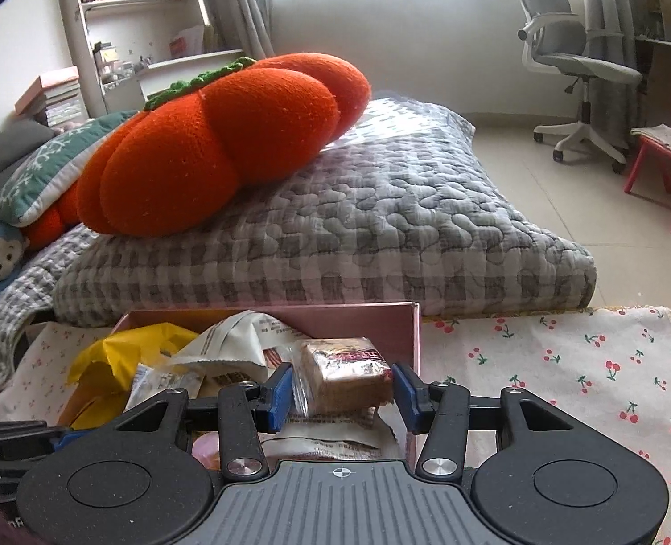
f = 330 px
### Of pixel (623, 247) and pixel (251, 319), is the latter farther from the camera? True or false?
false

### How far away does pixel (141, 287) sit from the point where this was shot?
around 30.3 cm

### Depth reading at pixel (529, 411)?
around 7.4 cm

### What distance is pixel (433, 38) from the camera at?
around 150.8 cm

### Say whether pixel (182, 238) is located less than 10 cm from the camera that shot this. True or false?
false

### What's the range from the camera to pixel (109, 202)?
around 25.5 cm

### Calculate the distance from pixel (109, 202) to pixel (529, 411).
around 33.8 cm

